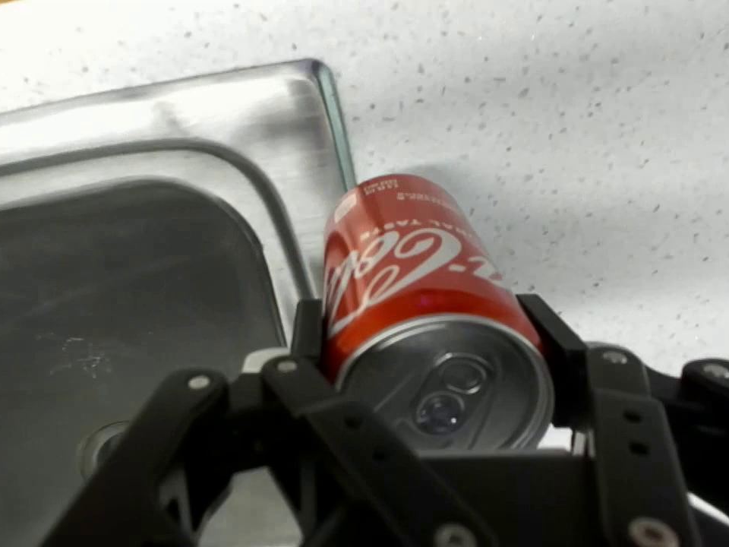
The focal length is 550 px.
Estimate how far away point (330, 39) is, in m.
0.22
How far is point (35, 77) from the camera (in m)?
0.23
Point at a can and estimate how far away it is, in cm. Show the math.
Location: (430, 354)
Edges: (325, 312), (523, 312)
Span in pixels = 523 - 325 = 198 px
Actual span ~ 5.2 cm
Distance = focal length * actual span / span in pixels = 550 * 5.2 / 198 = 14.4 cm
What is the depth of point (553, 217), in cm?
25.6
